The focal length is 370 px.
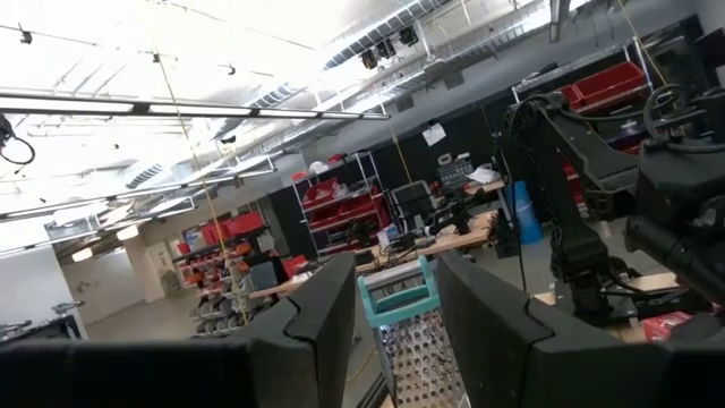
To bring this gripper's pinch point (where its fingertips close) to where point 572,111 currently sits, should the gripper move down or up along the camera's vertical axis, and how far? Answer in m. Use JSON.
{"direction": "up", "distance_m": 0.161}

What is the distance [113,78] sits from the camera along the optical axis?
3.249 meters

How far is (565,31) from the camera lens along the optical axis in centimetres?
419.6

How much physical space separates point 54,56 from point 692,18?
18.977 feet

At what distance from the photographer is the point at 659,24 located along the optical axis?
3.764m

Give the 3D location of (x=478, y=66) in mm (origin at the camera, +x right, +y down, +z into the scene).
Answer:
(1416, -1767, 4573)

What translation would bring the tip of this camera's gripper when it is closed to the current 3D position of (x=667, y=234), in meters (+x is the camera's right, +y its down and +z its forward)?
(0.296, 0.008, 0.258)

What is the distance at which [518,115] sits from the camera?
2.049ft

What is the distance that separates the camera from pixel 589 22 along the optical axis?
13.407ft

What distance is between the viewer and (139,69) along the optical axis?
3.273 metres

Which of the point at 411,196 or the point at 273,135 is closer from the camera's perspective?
the point at 411,196

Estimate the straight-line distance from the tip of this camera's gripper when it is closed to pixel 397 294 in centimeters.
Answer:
47.4

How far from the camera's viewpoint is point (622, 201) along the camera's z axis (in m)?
0.411

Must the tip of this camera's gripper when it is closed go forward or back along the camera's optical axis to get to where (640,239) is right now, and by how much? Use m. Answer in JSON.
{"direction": "forward", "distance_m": 0.283}

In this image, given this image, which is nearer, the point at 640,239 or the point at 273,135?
the point at 640,239

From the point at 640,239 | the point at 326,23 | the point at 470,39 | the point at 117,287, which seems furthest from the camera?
the point at 117,287

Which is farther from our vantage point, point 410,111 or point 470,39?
point 410,111

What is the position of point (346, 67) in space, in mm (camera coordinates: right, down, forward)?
(-233, -1675, 4381)

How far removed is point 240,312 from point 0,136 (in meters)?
2.653

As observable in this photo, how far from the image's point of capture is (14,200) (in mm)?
4142

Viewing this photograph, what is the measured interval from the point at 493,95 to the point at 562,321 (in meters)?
4.891

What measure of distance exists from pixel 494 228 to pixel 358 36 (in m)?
2.607

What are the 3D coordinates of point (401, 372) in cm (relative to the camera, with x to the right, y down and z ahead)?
(5.2, 23.9, 53.0)

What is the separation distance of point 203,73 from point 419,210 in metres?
2.545

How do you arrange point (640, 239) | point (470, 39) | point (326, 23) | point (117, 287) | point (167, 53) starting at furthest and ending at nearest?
point (117, 287)
point (470, 39)
point (326, 23)
point (167, 53)
point (640, 239)

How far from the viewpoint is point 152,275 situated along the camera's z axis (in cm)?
489.2

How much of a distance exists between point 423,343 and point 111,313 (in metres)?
5.456
